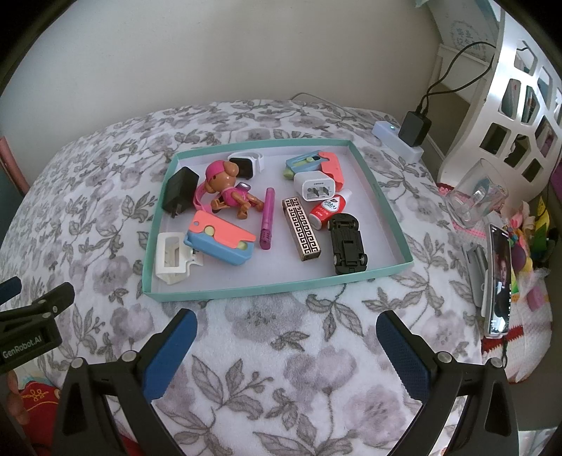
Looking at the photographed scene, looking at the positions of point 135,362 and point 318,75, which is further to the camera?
point 318,75

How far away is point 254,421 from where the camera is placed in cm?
15.2

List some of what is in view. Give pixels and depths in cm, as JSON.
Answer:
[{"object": "flowered blanket", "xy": [281, 368], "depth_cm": 18.0}]

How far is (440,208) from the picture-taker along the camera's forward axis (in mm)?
294

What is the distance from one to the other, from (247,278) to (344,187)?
188 mm

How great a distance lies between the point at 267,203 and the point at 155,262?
0.144 m

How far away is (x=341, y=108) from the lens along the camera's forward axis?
423 millimetres

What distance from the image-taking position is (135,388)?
4.6 centimetres

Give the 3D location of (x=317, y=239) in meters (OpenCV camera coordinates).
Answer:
(0.037, -0.009, 0.249)

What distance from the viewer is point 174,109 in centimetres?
45.2

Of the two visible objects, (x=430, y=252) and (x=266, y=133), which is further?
(x=266, y=133)

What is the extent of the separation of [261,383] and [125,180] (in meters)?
0.393

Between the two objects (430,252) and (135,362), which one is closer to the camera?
(135,362)

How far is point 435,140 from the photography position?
492 millimetres

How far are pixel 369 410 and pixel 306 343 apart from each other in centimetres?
9.9

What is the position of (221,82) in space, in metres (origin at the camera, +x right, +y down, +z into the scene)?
(-0.170, -0.443, 0.439)

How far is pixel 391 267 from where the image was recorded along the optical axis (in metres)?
0.202

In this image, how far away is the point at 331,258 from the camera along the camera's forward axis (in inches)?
9.37
